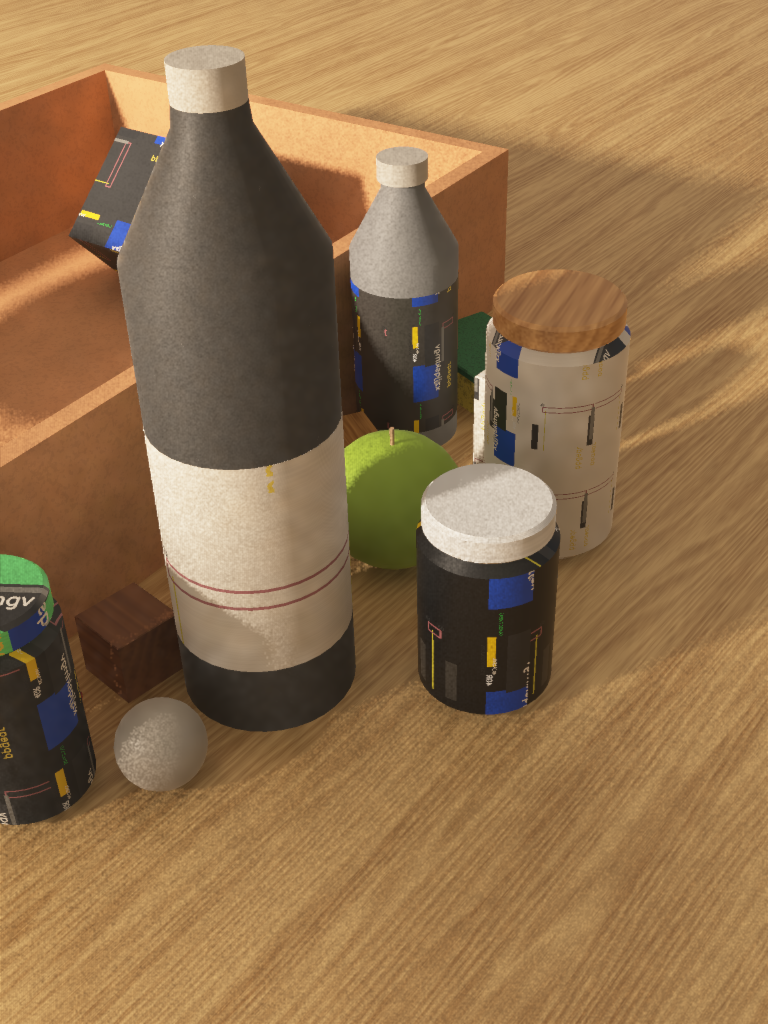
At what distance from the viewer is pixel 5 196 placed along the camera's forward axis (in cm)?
104.2

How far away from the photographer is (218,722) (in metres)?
0.631

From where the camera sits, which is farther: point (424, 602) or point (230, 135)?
point (424, 602)

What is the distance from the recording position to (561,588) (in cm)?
70.7

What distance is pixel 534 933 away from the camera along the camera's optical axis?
529 mm

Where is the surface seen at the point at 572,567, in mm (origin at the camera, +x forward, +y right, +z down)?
(721, 106, 31)

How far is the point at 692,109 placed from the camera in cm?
131.8

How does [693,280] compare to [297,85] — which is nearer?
[693,280]

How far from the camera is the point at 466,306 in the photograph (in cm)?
93.8

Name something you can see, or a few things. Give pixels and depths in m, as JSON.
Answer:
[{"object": "bottle", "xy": [405, 303], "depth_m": 0.756}, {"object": "cube", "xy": [129, 641], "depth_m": 0.626}]

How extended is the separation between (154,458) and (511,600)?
17.2cm

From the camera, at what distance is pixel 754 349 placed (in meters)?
0.914

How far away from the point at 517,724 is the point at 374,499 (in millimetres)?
141

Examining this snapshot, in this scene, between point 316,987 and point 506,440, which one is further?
point 506,440

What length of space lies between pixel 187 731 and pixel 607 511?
276 mm

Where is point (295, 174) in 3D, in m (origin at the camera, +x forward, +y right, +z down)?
(1.023, -0.071, -0.270)

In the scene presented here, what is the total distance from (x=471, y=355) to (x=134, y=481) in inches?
10.65

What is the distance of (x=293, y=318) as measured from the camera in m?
0.503
